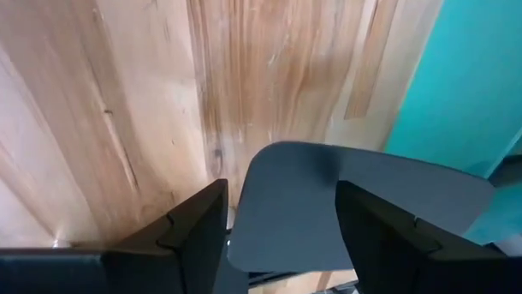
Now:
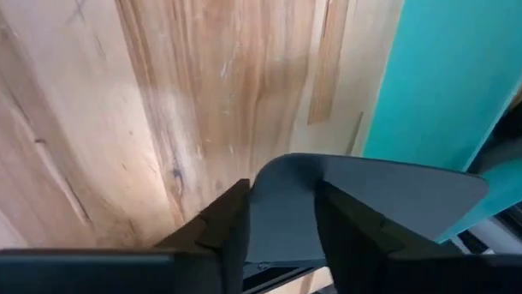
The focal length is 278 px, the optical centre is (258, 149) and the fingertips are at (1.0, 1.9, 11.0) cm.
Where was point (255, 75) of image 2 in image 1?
[300, 66]
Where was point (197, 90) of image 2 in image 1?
[245, 77]
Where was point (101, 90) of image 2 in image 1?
[162, 70]
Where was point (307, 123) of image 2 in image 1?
[344, 118]
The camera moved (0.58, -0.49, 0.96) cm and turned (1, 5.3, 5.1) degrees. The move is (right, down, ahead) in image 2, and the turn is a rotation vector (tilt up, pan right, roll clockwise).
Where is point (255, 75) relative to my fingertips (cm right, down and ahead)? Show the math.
Match in image 1: (300, 66)
Lens distortion: small
With the camera's turn undone = (300, 66) rotated by (-1, -5.3, -5.1) degrees = (267, 70)
Disparity in x = 267 - 255 = 12 px
Pixels from centre = 267 - 258 = 9 px
Depth = (focal length * move right - pixels from centre * move ahead) / disparity = (278 * 0.58 - 9 * 0.96) / 12 = (161.24 - 8.64) / 12 = 152.6 / 12 = 12.7 cm
Right of the camera = (x - centre x) * depth / focal length = (255 - 258) * 12.7 / 278 = -0.1 cm
Down from the camera = (y - centre y) * depth / focal length = (75 - 149) * 12.7 / 278 = -3.4 cm
From the fingertips = (right, down, depth) - fingertips = (-0.1, -3.4, 12.7) - (1.0, 1.9, 11.0) = (-1.1, -5.3, 1.7) cm
Between the fingers? no
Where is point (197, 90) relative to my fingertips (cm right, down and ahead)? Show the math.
Match in image 1: (245, 77)
Lens distortion: small
With the camera's turn undone = (245, 77) rotated by (-1, -5.3, -5.1) degrees = (213, 84)
Disparity in x = 213 - 197 = 16 px
Pixels from centre = 213 - 258 = -45 px
Depth = (focal length * move right - pixels from centre * move ahead) / disparity = (278 * 0.58 - (-45) * 0.96) / 16 = (161.24 - (-43.2)) / 16 = 204.44 / 16 = 12.8 cm
Right of the camera = (x - centre x) * depth / focal length = (197 - 258) * 12.8 / 278 = -2.8 cm
Down from the camera = (y - centre y) * depth / focal length = (90 - 149) * 12.8 / 278 = -2.7 cm
From the fingertips = (right, down, depth) - fingertips = (-2.8, -2.7, 12.8) - (1.0, 1.9, 11.0) = (-3.8, -4.6, 1.8) cm
Between the fingers? no
